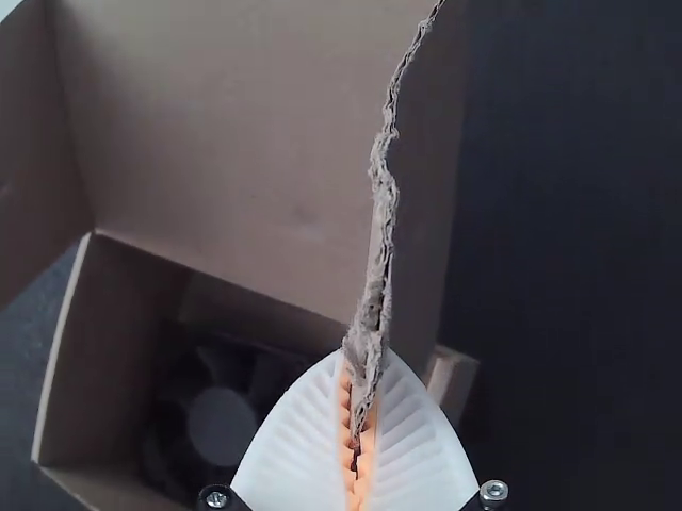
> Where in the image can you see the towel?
no towel in view
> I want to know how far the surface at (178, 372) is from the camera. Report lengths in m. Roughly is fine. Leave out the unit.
0.29
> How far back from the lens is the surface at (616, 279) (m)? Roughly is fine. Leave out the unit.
0.26
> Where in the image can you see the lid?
(266, 160)
